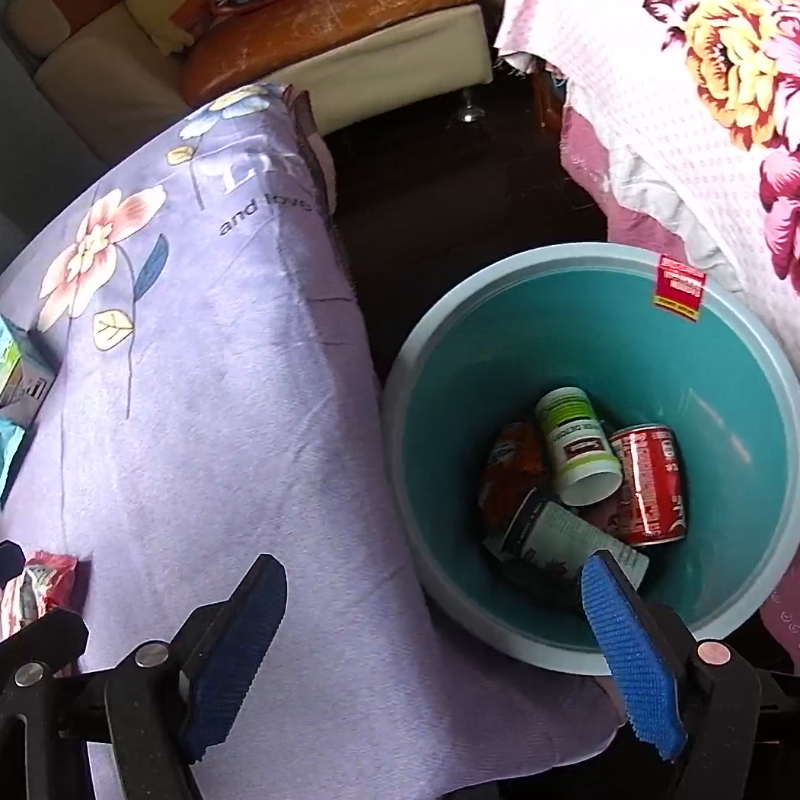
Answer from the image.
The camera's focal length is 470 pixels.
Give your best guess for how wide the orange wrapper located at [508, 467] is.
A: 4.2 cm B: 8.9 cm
A
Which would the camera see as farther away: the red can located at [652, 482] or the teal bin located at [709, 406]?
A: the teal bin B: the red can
B
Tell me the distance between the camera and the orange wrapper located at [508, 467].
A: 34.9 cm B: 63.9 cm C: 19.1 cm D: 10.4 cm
A
